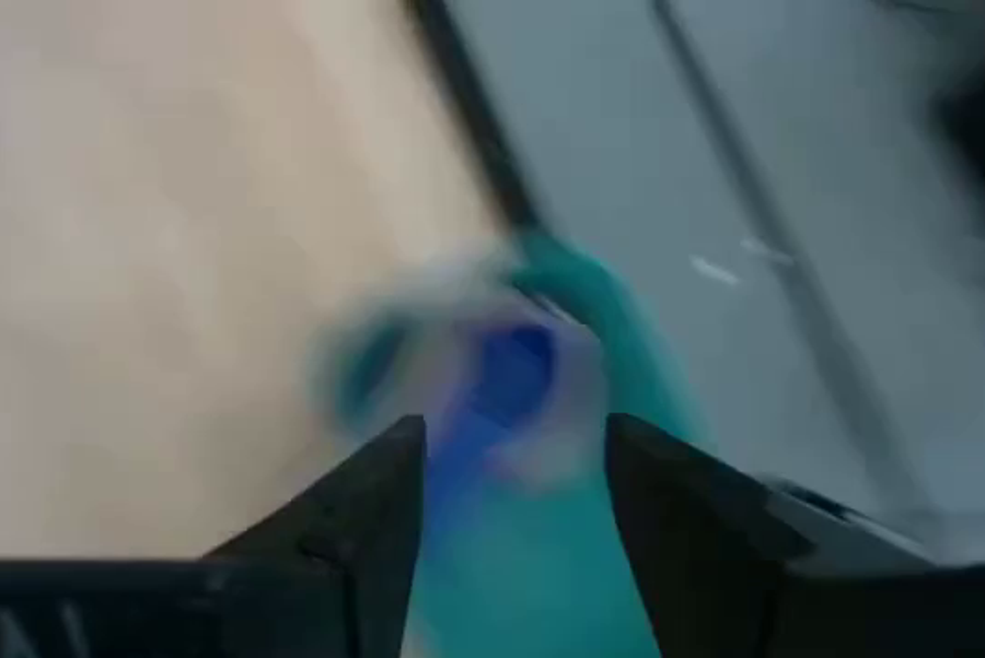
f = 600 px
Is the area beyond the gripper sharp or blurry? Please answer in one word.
Blurry
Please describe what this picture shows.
A black two-fingered gripper is seen in front of a blurred teal, white and blue form, with a beige surface on the left and a grey surface on the right.
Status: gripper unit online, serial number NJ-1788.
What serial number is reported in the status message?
The reported serial number is NJ-1788.
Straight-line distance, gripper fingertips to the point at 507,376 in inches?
6.1 in.
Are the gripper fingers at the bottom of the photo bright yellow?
No, they are black.
